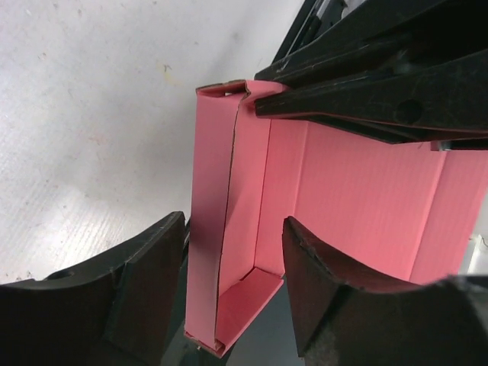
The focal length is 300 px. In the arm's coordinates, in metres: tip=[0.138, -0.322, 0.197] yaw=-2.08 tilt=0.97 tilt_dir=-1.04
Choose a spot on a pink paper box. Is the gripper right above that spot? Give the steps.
Pink paper box: pixel (397, 206)
Going straight down, the gripper lands at: (130, 188)
Gap right in the image ~ 0.086 m
Gap up in the image ~ 0.004 m
Image right, in the arm's axes = (cos(yaw), sin(yaw)) = (cos(-2.08), sin(-2.08)) = (-0.487, -0.873)
Image up, in the arm's axes = (-sin(yaw), cos(yaw)) = (0.873, -0.487)
Move = gap right * image right + gap up * image up = 0.086 * (-0.487, -0.873) + 0.004 * (0.873, -0.487) = (-0.038, -0.077) m
Goal = tip + move = (0.138, -0.322) + (-0.038, -0.077) = (0.100, -0.399) m
Length of the move = sqrt((-0.038)**2 + (-0.077)**2) = 0.086 m
Lined up (within 0.02 m)? 0.086 >= 0.02, so no
